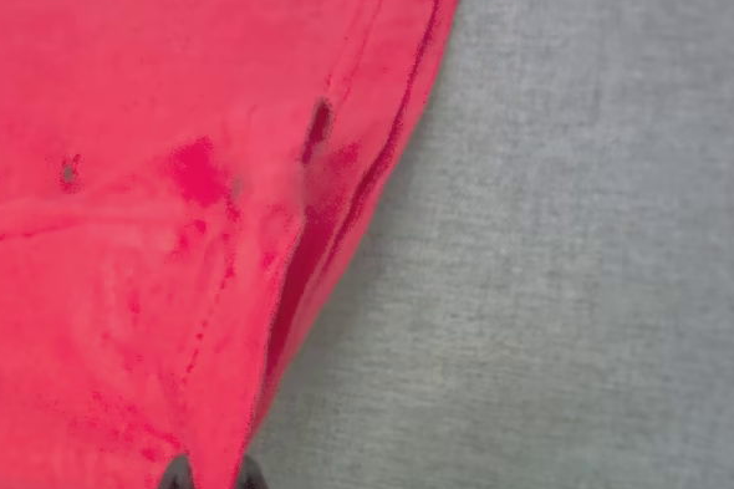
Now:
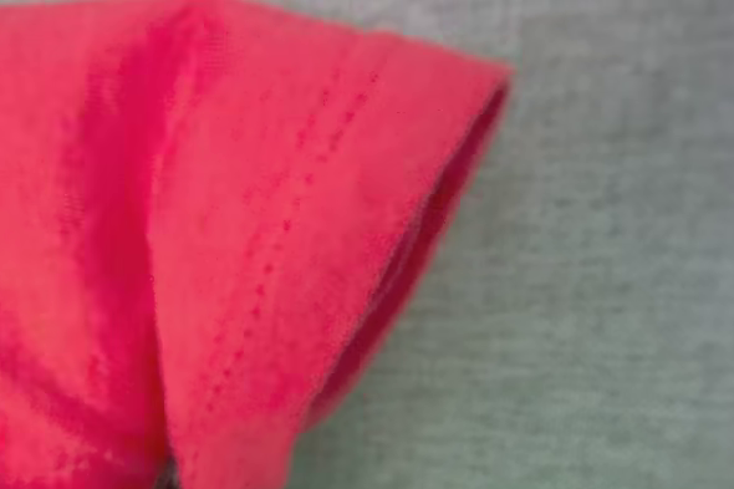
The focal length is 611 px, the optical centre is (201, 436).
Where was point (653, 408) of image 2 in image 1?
[493, 432]
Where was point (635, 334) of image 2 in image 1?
[483, 385]
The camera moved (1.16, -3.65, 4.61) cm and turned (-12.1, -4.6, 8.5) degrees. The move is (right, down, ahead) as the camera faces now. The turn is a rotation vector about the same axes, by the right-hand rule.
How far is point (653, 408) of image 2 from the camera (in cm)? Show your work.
Match in image 1: (493, 432)
Lens distortion: too large to triangulate
Estimated depth ≈ 8.5 cm
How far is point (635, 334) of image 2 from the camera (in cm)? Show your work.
Match in image 1: (483, 385)
Lens distortion: small
Corrected for the turn = (483, 385) rotated by (12.1, 4.6, -8.5) degrees = (539, 196)
Parallax in y = 196 - 334 = -138 px
Pixels from centre = 196 - 436 = -240 px
Depth = (focal length · move down - pixels from centre · move ahead) / parallax = (611 · (-3.65) - (-240) · 4.61) / (-138) = (-2230.15 - (-1106.4)) / (-138) = -1123.75 / (-138) = 8.1 cm
